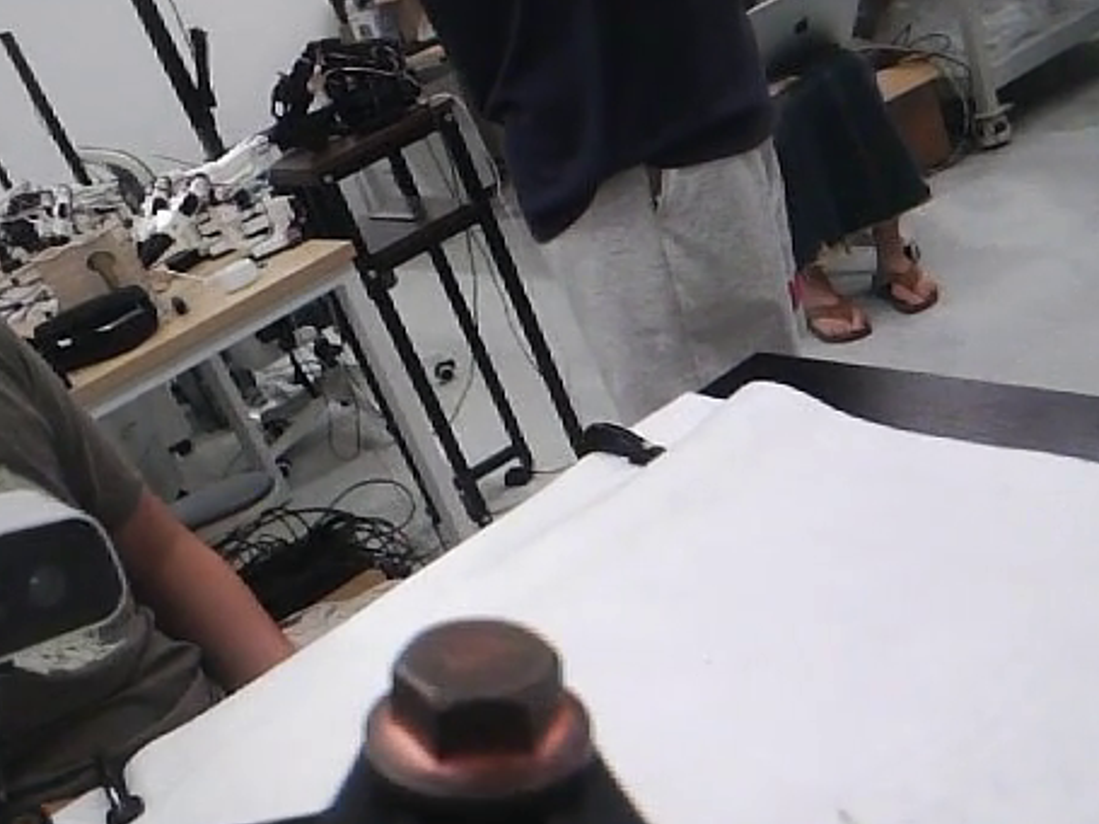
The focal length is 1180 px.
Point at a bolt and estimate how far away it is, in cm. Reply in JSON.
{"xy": [474, 685], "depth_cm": 9.8}
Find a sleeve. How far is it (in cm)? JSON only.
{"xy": [105, 484], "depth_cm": 108.7}
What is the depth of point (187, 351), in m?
1.67
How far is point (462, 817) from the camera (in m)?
0.10
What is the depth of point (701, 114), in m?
1.07
